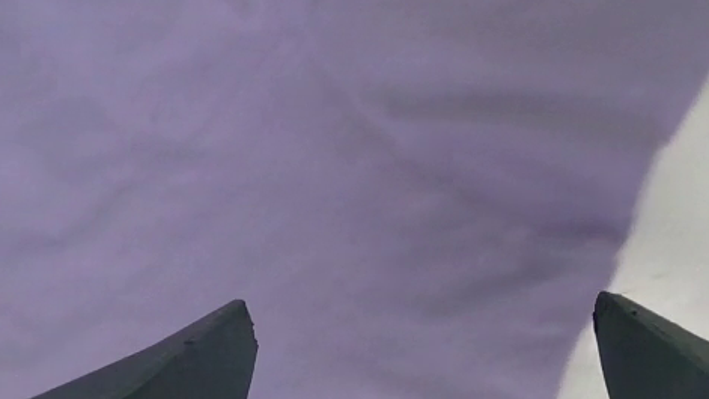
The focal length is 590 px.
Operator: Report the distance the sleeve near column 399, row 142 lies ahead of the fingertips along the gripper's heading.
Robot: Something like 15.1 cm.
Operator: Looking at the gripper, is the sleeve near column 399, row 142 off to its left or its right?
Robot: Pretty sure it's left.
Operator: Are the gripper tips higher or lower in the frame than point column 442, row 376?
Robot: In the frame, the gripper tips appear higher than point column 442, row 376.
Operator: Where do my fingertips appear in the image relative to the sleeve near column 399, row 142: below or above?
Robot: The fingertips appear below the sleeve near column 399, row 142 in the image.
